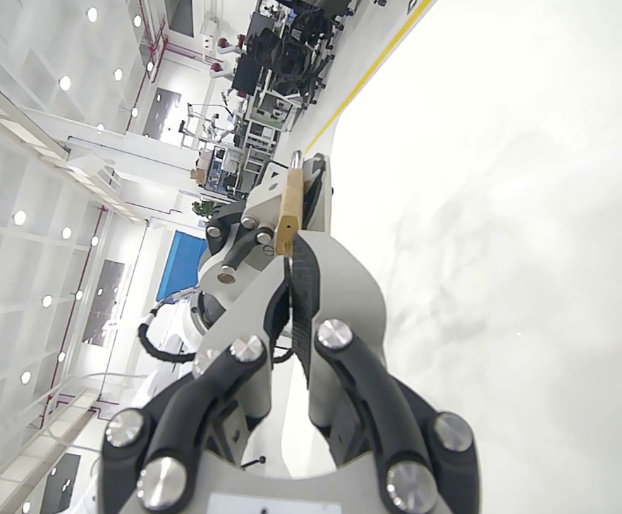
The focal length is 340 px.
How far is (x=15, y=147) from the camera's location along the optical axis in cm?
382.8

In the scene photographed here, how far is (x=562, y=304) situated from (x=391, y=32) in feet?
9.525

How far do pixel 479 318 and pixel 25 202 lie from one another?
572.4cm

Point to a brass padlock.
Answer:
(288, 210)

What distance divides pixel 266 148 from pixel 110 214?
3.210m

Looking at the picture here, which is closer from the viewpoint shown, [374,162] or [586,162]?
[586,162]

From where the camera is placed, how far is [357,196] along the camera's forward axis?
463 millimetres

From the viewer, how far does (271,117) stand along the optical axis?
4.910 meters

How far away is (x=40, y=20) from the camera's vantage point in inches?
136.40

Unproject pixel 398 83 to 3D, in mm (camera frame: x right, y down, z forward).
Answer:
(110, -208, 412)

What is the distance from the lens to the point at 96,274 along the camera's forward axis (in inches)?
229.91

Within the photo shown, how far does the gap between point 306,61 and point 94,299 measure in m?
5.298

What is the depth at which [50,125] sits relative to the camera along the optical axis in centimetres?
403.6

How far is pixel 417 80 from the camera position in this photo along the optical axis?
0.371 meters

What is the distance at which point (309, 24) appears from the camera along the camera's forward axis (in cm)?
395.0

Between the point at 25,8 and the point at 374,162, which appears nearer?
the point at 374,162

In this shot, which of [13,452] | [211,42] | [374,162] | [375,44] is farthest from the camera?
[211,42]

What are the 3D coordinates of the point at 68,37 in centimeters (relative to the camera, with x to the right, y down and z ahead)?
(-320.5, -294.5, 407.4)
